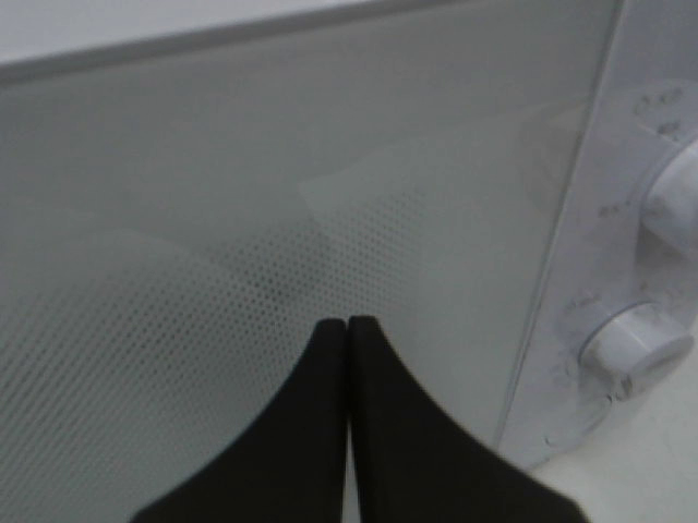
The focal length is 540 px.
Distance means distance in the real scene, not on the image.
How far is pixel (641, 490) to pixel (627, 354)?
=> 12.2 cm.
Camera-to-pixel (621, 488) range?
=> 23.9 cm.
Pixel (370, 454) — depth?
=> 7.0 cm.
I'm trying to tell which is farther from the camera, pixel (627, 354) or pixel (388, 470).
=> Pixel (627, 354).
is pixel (440, 465) more distant from the lens than pixel (392, 367)
=> Nope.
